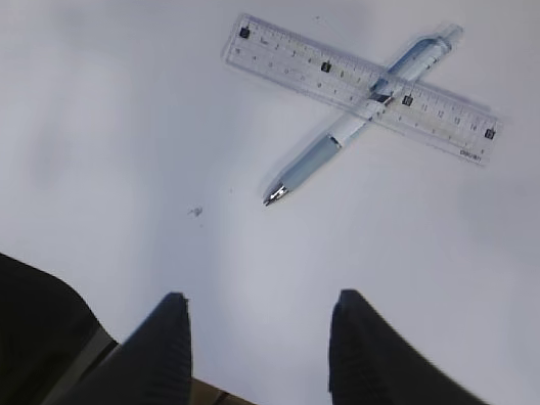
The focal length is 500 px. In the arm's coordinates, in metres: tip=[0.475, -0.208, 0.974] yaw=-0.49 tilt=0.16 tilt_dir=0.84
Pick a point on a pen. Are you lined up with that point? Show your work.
Pen: pixel (425, 53)
Going straight down, the gripper lands at: (239, 162)
Error right in the picture ≈ 0.106 m
Error up in the picture ≈ 0.061 m
Picture right, in the arm's axes = (cos(yaw), sin(yaw)) = (cos(-0.49), sin(-0.49)) = (0.882, -0.471)
Picture up, in the arm's axes = (-sin(yaw), cos(yaw)) = (0.471, 0.882)
Move = error right × picture right + error up × picture up = 0.106 × (0.882, -0.471) + 0.061 × (0.471, 0.882) = (0.122, 0.004) m
Goal = tip + move = (0.475, -0.208) + (0.122, 0.004) = (0.597, -0.204) m
Distance to move = √(0.122² + 0.004²) = 0.122 m
Lined up (within 0.02 m)? 0.122 ≥ 0.02, so no
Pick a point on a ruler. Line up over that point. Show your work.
Ruler: pixel (425, 113)
Going straight down, the gripper lands at: (239, 162)
Error right in the picture ≈ 0.106 m
Error up in the picture ≈ 0.028 m
Picture right, in the arm's axes = (cos(yaw), sin(yaw)) = (cos(-0.49), sin(-0.49)) = (0.882, -0.471)
Picture up, in the arm's axes = (-sin(yaw), cos(yaw)) = (0.471, 0.882)
Move = error right × picture right + error up × picture up = 0.106 × (0.882, -0.471) + 0.028 × (0.471, 0.882) = (0.107, -0.025) m
Goal = tip + move = (0.475, -0.208) + (0.107, -0.025) = (0.582, -0.233) m
Distance to move = √(0.107² + (-0.025)²) = 0.110 m
Lined up to begin with (within 0.02 m)? 0.110 ≥ 0.02, so no
